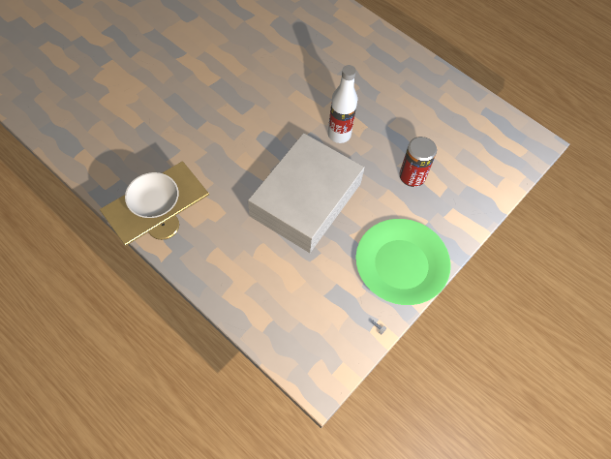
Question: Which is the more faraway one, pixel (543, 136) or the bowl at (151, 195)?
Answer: Pixel (543, 136).

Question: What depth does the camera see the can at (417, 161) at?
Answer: Roughly 1.38 meters from the viewpoint.

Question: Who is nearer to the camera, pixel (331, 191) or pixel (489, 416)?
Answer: It looks like pixel (331, 191) is nearer.

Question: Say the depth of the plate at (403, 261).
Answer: The depth is 1.38 meters.

